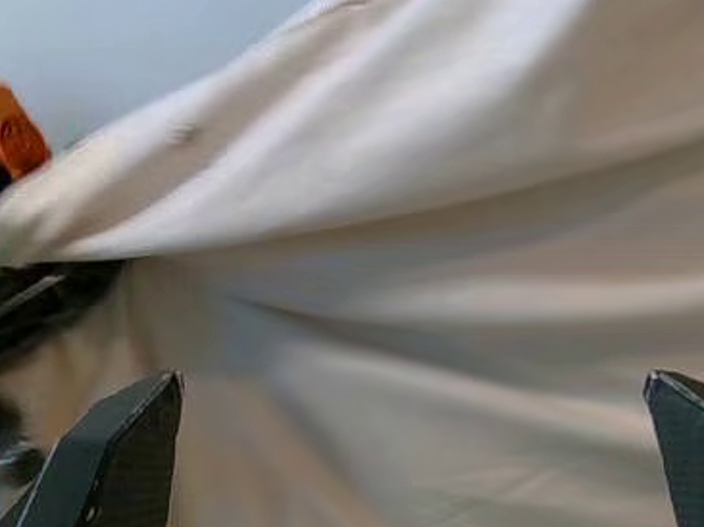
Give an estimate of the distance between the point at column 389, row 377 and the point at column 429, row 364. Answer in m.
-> 0.012 m
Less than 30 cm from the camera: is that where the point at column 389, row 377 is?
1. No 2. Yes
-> 2. Yes
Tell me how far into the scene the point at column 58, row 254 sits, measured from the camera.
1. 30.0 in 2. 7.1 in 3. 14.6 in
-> 2. 7.1 in
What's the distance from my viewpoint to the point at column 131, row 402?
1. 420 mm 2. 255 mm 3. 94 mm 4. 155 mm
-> 3. 94 mm
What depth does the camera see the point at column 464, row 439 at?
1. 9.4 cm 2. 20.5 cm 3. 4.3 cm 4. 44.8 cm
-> 2. 20.5 cm
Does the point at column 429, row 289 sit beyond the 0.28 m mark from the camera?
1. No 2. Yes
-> 1. No
